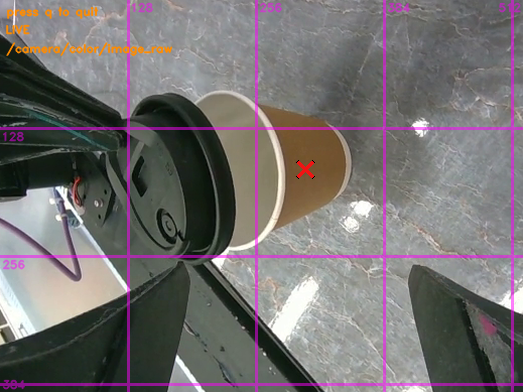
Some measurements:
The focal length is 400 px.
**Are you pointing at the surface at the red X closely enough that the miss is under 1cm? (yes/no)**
No.

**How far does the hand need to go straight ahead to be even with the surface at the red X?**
8cm.

